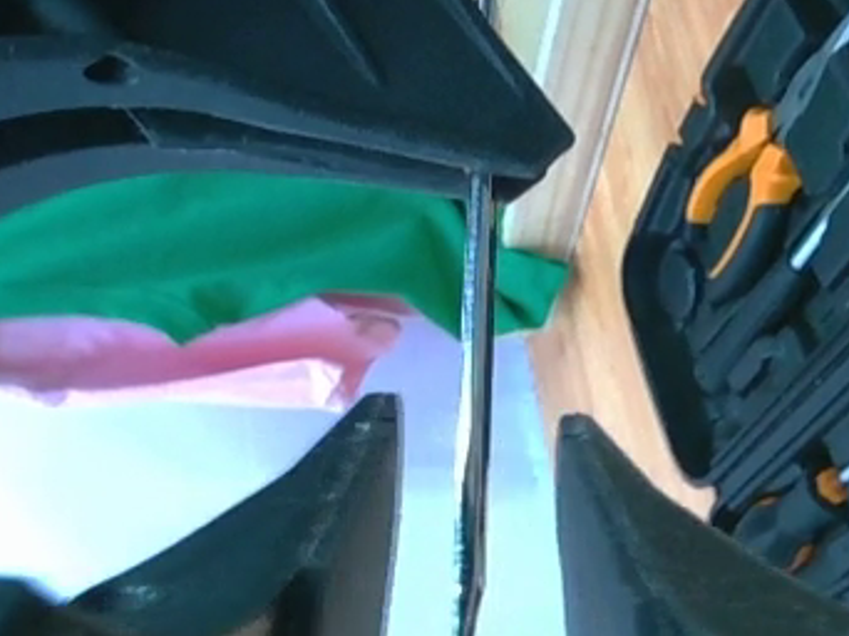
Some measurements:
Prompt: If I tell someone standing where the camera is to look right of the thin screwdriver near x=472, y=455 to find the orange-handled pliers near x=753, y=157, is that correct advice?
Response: yes

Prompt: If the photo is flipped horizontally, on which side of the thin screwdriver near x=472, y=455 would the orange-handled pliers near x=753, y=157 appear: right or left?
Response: left

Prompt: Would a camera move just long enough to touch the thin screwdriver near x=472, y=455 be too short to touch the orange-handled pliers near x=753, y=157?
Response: yes

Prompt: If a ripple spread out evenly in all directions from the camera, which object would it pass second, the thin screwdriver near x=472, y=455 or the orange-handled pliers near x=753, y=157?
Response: the orange-handled pliers

